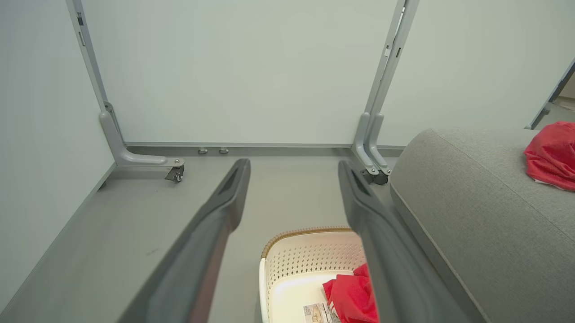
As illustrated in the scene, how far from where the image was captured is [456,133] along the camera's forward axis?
0.572 m

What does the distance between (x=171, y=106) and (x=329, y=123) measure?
0.605 m

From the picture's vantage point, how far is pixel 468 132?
22.27 inches

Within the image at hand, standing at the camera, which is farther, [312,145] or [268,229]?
[312,145]

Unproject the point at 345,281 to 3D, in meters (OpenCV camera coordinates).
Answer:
(0.129, 0.287, 0.482)

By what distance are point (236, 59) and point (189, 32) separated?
0.154 metres

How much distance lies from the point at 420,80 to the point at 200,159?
0.953 meters

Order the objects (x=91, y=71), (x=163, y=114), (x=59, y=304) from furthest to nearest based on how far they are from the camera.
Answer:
(x=163, y=114) → (x=91, y=71) → (x=59, y=304)

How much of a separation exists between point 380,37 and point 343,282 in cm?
77.9

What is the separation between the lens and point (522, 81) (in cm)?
95.3

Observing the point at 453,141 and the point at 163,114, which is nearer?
the point at 453,141

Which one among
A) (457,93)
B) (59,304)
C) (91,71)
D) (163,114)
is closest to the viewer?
(59,304)

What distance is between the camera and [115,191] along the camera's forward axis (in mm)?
711

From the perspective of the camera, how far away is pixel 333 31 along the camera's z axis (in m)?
0.730

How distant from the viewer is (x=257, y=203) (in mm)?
740

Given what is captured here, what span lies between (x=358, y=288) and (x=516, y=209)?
0.335m

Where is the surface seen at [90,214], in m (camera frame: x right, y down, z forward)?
(-0.584, 0.184, 0.626)

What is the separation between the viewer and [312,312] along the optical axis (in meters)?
0.480

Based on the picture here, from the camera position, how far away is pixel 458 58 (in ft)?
2.793

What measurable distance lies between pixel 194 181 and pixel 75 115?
384 mm

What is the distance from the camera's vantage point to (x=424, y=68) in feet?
2.803

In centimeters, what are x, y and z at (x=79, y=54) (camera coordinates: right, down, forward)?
(-52.6, -24.9, 52.8)

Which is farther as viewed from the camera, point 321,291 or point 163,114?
point 163,114
